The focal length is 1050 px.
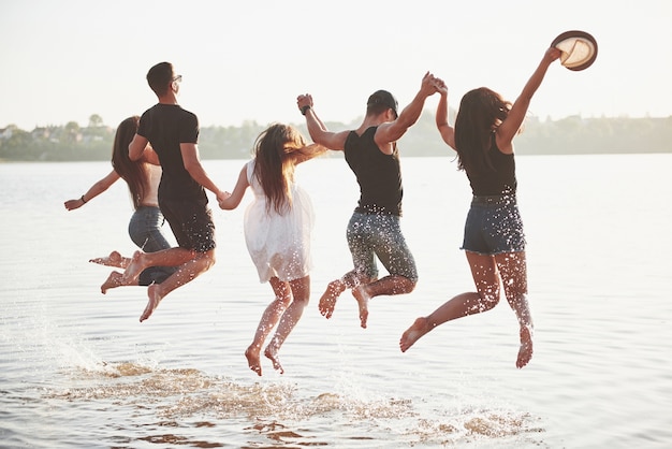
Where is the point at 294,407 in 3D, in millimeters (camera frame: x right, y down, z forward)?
(-372, 1648, 9461)

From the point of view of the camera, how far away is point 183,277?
980 cm

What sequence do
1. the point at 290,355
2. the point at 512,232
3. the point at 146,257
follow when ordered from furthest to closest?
1. the point at 290,355
2. the point at 146,257
3. the point at 512,232

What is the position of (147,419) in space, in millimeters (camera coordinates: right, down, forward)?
(-1618, 1673, 9023)

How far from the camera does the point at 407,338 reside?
8.91 metres

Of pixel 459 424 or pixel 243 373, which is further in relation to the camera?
pixel 243 373

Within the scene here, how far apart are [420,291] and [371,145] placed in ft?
26.8

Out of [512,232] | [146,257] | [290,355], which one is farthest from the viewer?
[290,355]

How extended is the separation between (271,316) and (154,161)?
1.96m

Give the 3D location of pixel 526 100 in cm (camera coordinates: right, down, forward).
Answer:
(143, -93, 788)

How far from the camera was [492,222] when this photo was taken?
830 cm

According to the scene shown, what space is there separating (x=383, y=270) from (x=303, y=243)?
34.5 feet

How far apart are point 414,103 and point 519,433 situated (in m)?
2.86

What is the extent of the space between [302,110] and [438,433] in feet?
10.3

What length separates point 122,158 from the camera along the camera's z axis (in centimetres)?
1015

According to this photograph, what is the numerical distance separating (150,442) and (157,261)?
2.07 m

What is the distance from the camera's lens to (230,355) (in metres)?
11.9

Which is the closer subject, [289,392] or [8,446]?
[8,446]

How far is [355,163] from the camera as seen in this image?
9.05 m

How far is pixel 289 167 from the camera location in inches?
363

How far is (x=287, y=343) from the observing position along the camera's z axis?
41.0 ft

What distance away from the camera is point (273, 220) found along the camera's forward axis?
9.24 metres
